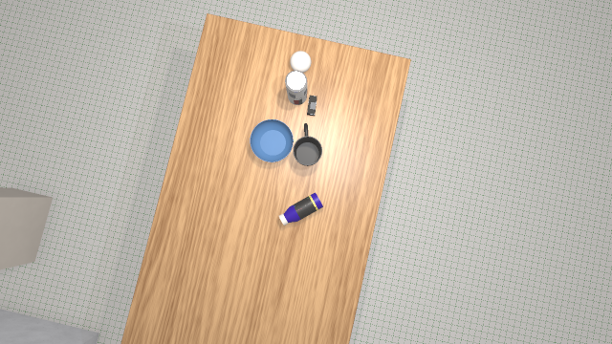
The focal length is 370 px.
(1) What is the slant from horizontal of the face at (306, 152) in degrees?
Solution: 0°.
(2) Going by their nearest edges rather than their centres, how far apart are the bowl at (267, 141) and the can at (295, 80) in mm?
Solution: 63 mm.
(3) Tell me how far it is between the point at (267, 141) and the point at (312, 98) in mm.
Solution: 168 mm.
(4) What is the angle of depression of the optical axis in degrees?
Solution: 86°.
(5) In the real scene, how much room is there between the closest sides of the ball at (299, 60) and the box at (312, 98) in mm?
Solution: 63 mm.
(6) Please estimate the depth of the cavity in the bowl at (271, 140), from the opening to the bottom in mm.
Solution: 37 mm.
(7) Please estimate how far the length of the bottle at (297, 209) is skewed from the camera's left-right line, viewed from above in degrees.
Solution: 29°.
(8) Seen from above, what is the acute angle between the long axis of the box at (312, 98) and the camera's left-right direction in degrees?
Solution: 83°.
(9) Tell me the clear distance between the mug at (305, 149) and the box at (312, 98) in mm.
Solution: 35 mm.
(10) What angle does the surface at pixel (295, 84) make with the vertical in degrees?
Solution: 88°.
